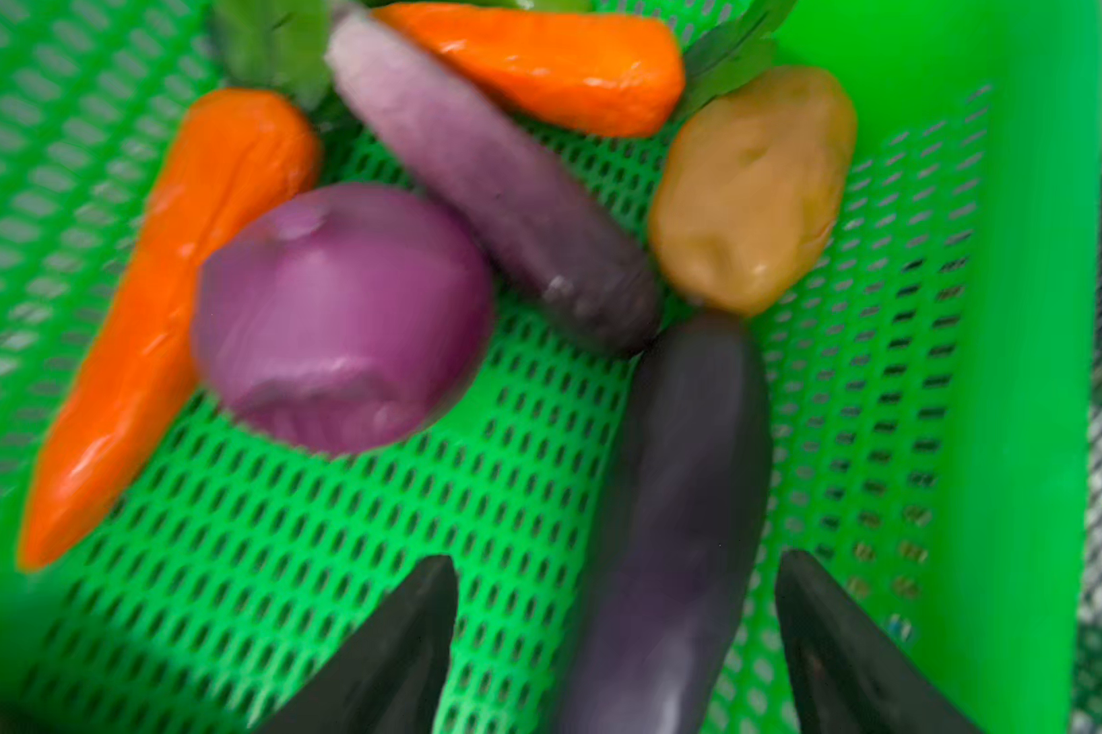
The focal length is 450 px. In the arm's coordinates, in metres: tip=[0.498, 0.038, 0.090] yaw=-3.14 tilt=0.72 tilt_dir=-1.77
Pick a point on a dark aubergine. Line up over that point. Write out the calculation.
Dark aubergine: pixel (694, 429)
Where the gripper would land: (577, 542)
Error right in the image ≈ 0.030 m
Error up in the image ≈ 0.030 m
Image right, in the arm's axes = (cos(yaw), sin(yaw)) = (cos(-3.14), sin(-3.14)) = (-1.000, -0.002)
Image up, in the arm's axes = (-sin(yaw), cos(yaw)) = (0.002, -1.000)
Move = error right * image right + error up * image up = 0.030 * (-1.000, -0.002) + 0.030 * (0.002, -1.000) = (-0.030, -0.030) m
Target = tip + move = (0.498, 0.038) + (-0.030, -0.030) = (0.468, 0.008) m
Distance to move = sqrt((-0.030)^2 + (-0.030)^2) = 0.042 m
Lined up already (within 0.02 m)? 0.042 >= 0.02, so no
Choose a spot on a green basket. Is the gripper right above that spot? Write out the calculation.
Green basket: pixel (1001, 277)
Where the gripper would land: (577, 542)
Error right in the image ≈ 0.083 m
Error up in the image ≈ 0.058 m
Image right, in the arm's axes = (cos(yaw), sin(yaw)) = (cos(-3.14), sin(-3.14)) = (-1.000, -0.002)
Image up, in the arm's axes = (-sin(yaw), cos(yaw)) = (0.002, -1.000)
Move = error right * image right + error up * image up = 0.083 * (-1.000, -0.002) + 0.058 * (0.002, -1.000) = (-0.083, -0.058) m
Target = tip + move = (0.498, 0.038) + (-0.083, -0.058) = (0.415, -0.020) m
Distance to move = sqrt((-0.083)^2 + (-0.058)^2) = 0.101 m
Lined up (within 0.02 m)? 0.101 >= 0.02, so no
